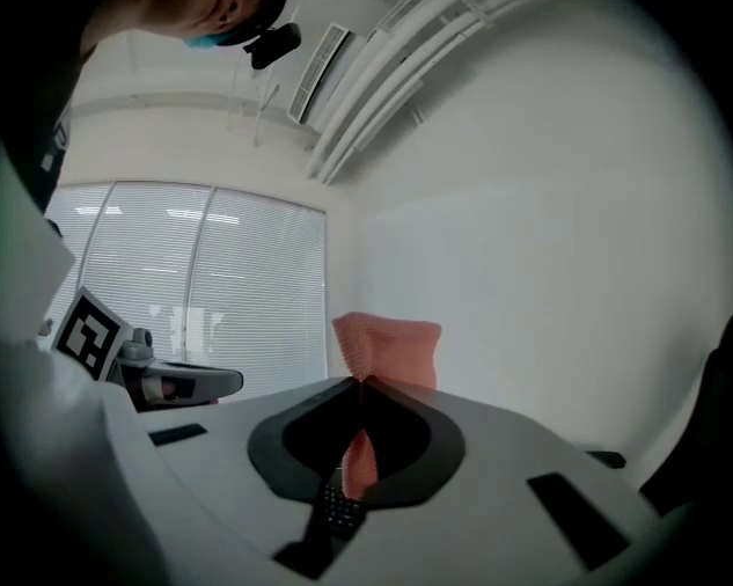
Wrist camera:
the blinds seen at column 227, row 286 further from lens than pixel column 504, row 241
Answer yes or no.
yes

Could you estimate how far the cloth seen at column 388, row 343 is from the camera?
114 mm

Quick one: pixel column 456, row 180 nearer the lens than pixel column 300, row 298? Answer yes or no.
yes

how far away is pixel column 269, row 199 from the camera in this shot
1384 mm

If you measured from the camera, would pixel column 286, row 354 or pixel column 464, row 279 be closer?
pixel column 464, row 279

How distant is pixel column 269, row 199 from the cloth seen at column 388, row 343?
1804 mm

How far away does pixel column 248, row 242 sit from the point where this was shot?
1240 mm

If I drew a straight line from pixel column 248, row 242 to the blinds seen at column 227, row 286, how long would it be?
394 mm

